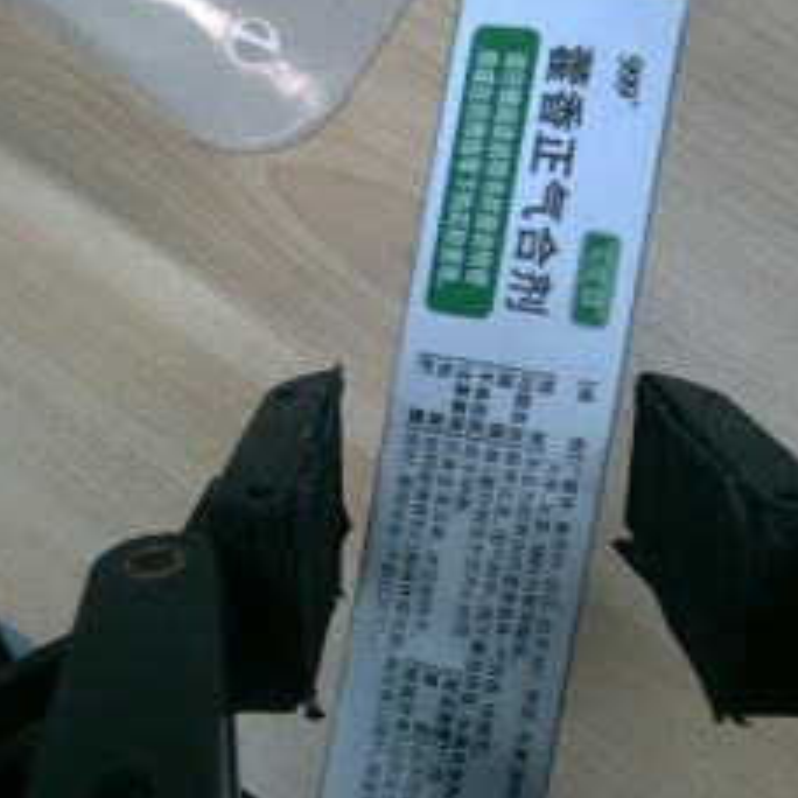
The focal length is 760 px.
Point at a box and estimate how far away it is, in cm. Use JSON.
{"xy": [523, 397], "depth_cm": 9.4}
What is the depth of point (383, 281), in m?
0.188
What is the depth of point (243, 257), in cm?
19.1
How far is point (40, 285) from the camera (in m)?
0.194
